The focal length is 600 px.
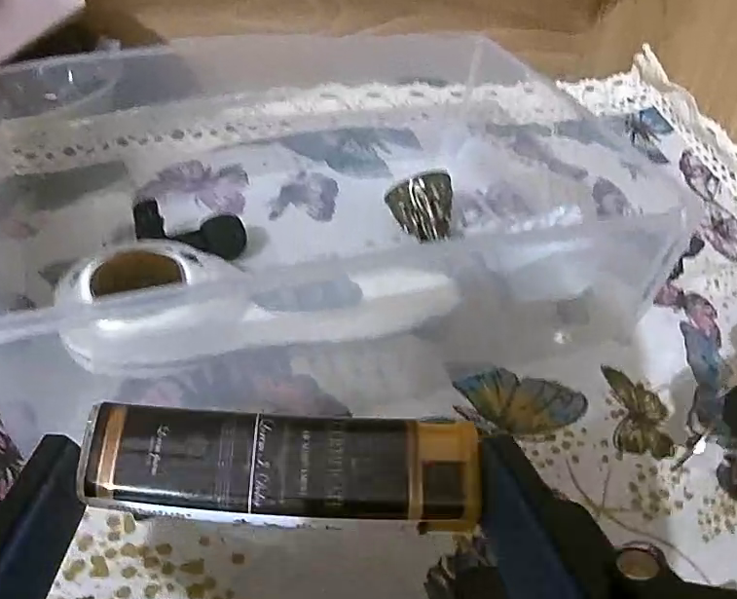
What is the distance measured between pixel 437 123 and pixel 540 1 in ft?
0.624

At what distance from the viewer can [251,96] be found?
0.989ft

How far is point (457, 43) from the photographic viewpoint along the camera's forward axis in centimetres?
29.9

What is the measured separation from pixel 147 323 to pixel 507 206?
23.4cm

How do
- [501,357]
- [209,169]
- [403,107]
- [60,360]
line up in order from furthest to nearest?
[403,107], [209,169], [501,357], [60,360]

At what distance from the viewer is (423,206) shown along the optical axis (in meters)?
0.272

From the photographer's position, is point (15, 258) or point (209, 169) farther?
point (209, 169)

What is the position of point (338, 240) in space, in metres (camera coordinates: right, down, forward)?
(-0.014, -0.027, 0.273)

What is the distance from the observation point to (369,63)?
295 millimetres

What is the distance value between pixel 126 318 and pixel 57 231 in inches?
5.67

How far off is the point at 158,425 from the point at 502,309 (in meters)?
0.126

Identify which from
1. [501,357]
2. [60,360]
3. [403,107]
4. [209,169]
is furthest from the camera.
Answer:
[403,107]

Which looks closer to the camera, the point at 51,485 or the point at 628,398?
the point at 51,485

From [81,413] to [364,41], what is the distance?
21.5 centimetres

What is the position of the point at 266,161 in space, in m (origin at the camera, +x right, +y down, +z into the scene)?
(-0.053, -0.073, 0.307)

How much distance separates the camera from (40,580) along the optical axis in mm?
79

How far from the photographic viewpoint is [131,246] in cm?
18.7

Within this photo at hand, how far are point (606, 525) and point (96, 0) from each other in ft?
1.240

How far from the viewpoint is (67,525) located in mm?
93

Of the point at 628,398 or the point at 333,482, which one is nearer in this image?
the point at 333,482

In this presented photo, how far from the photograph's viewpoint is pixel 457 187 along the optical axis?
327 millimetres

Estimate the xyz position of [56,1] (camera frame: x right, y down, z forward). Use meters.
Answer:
(-0.147, -0.147, 0.237)

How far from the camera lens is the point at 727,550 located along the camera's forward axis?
18.6 cm
